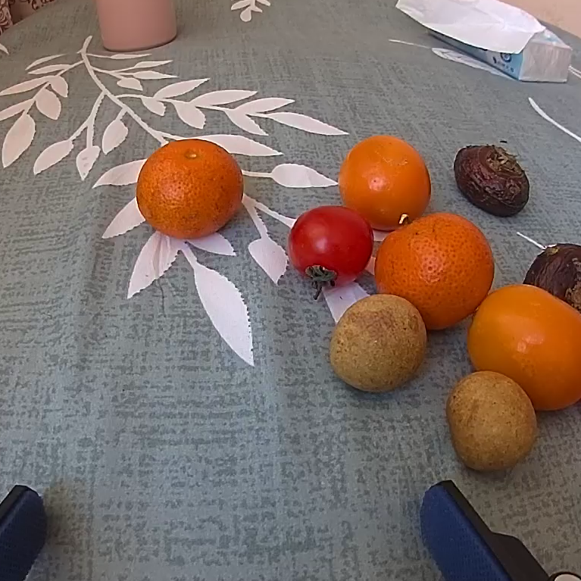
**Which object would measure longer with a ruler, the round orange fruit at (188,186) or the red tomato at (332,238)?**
the round orange fruit

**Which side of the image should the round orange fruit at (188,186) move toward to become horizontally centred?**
right

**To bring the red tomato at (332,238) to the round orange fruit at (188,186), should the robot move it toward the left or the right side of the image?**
left

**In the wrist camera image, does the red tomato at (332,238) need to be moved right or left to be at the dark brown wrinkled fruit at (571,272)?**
right

